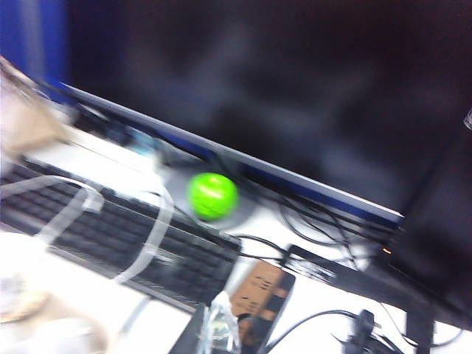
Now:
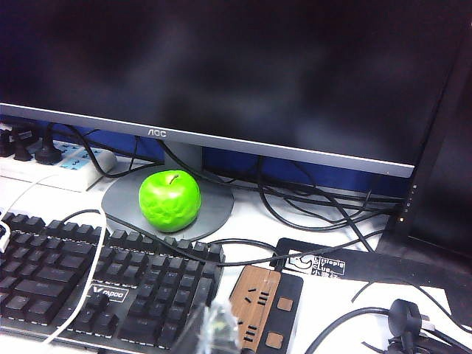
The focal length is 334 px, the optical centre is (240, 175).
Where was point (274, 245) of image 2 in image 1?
[282, 248]
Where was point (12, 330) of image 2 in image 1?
[93, 267]
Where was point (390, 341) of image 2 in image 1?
[349, 336]
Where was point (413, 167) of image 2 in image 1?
[401, 215]
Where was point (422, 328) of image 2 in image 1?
[373, 332]
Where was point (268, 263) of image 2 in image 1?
[274, 260]
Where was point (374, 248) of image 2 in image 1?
[359, 268]
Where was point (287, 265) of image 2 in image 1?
[288, 265]
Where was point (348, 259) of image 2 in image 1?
[336, 271]
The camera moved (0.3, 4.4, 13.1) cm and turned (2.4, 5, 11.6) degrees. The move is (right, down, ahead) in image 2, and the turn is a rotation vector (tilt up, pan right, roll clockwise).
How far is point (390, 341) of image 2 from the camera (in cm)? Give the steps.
Same point in image 1: (349, 336)
Lens distortion: small
Without the rotation = (349, 336) rotated by (-2.4, -5, -11.6) degrees = (350, 326)
Shift in x = 350 − 390 = -40 px
Pixels from centre = 350 − 240 = 110 px
Depth = (focal length × move right − pixels from centre × move ahead) / shift = (334 × 0.3 − 110 × 13.1) / (-40) = (100.2 − 1441) / (-40) = -1340.8 / (-40) = 33.5 cm
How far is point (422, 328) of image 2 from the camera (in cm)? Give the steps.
Same point in image 1: (373, 332)
Lens distortion: small
Without the rotation = (373, 332) rotated by (-2.4, -5, -11.6) degrees = (372, 317)
Shift in x = 372 − 422 = -50 px
Pixels from centre = 372 − 240 = 132 px
Depth = (focal length × move right − pixels from centre × move ahead) / shift = (334 × 0.3 − 132 × 13.1) / (-50) = (100.2 − 1729.2) / (-50) = -1629 / (-50) = 32.6 cm
